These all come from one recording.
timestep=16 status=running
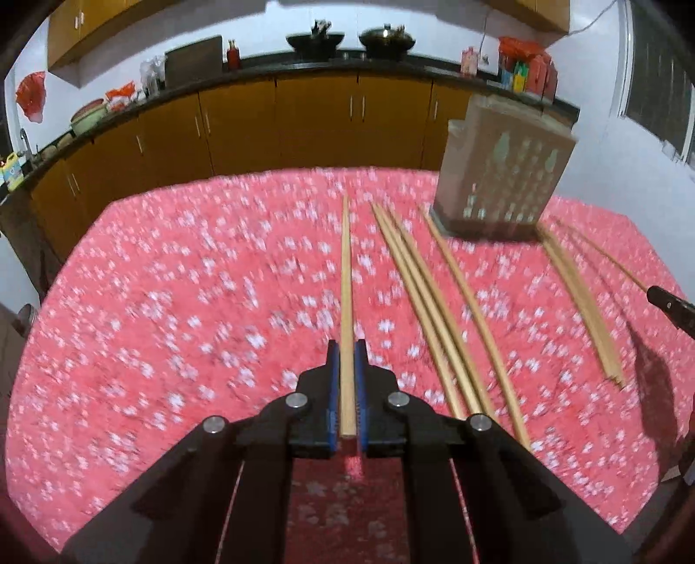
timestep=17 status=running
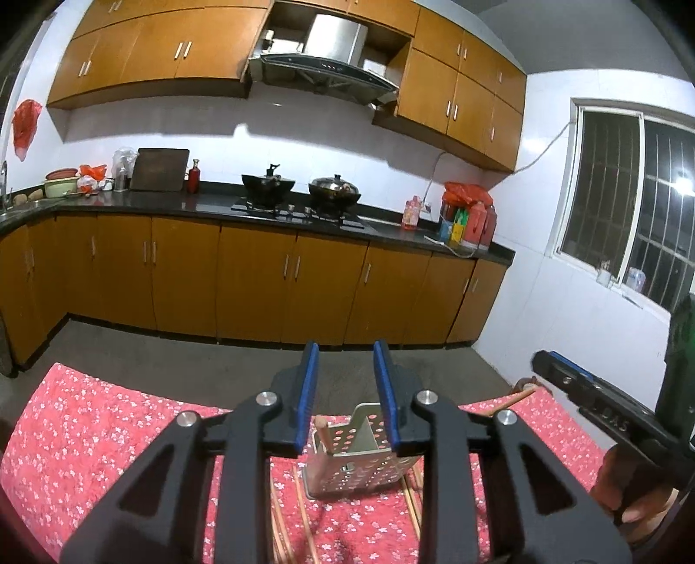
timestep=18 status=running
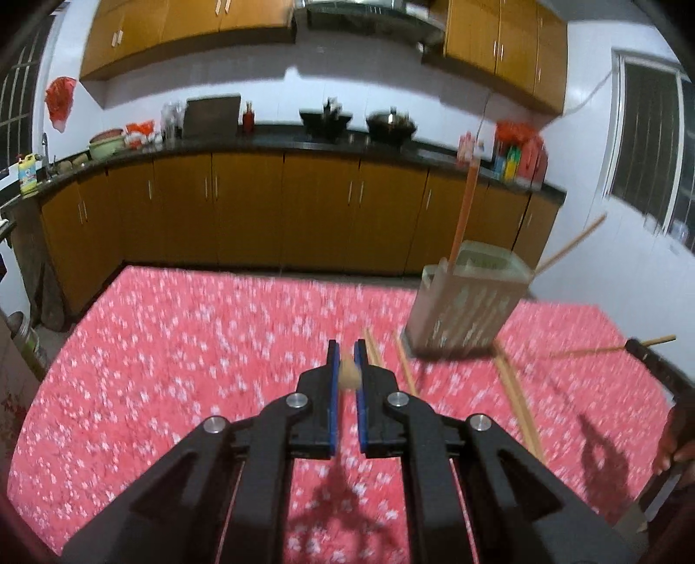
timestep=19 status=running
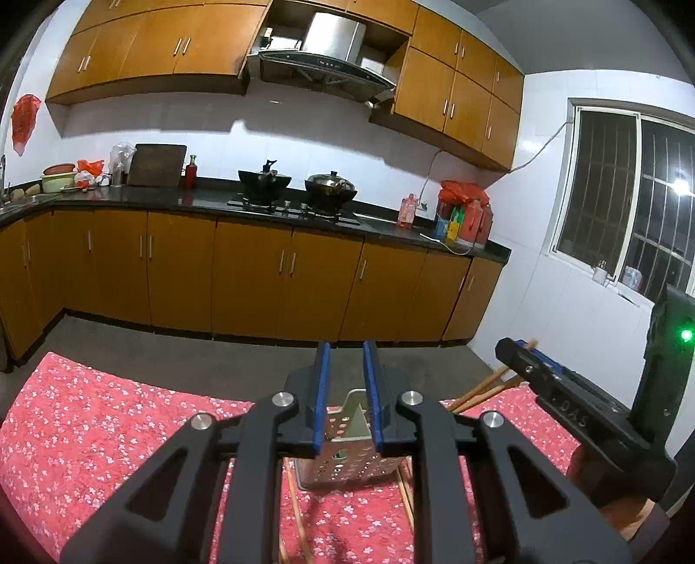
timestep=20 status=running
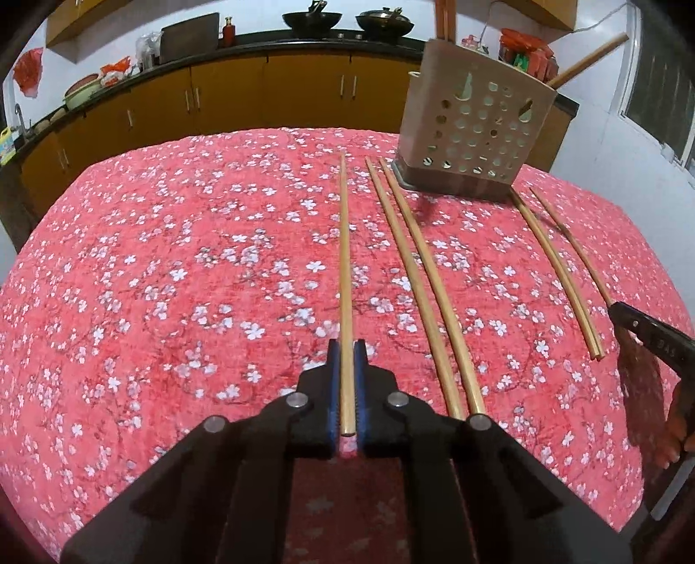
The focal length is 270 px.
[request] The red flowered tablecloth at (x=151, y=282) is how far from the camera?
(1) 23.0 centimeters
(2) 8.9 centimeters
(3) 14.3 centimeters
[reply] (3) 14.3 centimeters
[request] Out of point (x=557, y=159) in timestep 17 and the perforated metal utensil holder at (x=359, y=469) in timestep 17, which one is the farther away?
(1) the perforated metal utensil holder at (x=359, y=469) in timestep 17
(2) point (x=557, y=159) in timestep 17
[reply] (2) point (x=557, y=159) in timestep 17
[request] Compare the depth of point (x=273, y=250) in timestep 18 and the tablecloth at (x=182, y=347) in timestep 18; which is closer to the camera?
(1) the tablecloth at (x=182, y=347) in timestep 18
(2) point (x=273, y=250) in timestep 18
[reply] (1) the tablecloth at (x=182, y=347) in timestep 18
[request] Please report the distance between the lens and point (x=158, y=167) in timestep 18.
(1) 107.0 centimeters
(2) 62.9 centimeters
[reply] (1) 107.0 centimeters
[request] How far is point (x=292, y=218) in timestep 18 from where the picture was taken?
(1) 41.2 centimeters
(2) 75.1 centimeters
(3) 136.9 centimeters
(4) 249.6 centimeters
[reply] (3) 136.9 centimeters
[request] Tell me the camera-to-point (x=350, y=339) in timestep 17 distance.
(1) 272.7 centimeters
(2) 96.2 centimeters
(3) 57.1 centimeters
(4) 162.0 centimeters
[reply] (4) 162.0 centimeters
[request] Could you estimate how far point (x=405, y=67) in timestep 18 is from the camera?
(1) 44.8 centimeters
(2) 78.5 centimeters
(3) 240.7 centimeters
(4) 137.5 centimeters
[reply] (4) 137.5 centimeters
